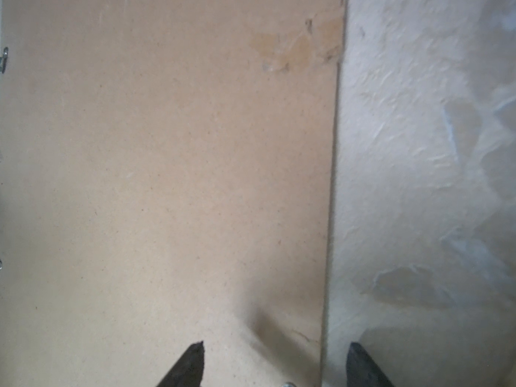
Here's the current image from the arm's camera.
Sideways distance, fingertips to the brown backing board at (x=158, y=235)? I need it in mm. left: 64 millimeters
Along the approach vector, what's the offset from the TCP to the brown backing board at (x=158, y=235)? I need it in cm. 6.1 centimeters
